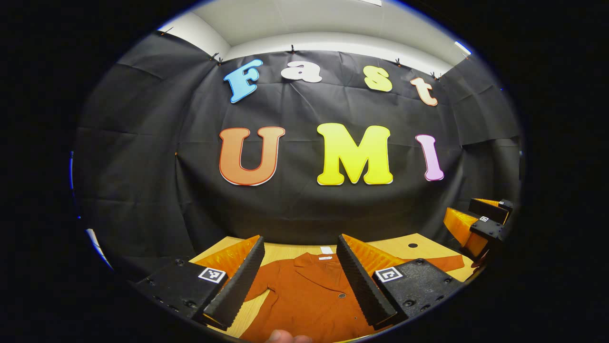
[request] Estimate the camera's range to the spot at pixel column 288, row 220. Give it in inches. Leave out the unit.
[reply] 25.9
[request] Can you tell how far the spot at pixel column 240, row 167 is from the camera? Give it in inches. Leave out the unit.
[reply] 25.9
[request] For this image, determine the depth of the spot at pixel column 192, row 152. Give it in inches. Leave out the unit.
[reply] 25.5
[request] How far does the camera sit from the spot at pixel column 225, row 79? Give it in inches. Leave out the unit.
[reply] 27.1
